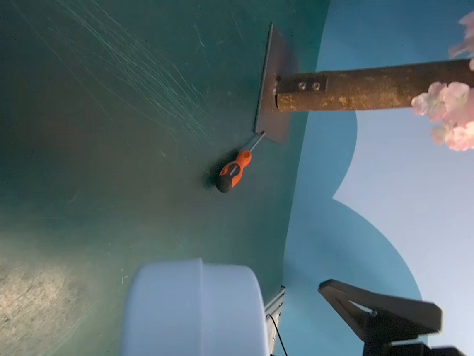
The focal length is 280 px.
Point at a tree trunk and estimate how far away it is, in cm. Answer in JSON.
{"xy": [383, 88], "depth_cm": 36.4}
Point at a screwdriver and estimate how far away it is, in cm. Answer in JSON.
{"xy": [229, 178], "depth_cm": 35.6}
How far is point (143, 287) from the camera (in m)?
0.08
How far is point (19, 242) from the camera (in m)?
0.18
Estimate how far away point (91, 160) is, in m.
0.21
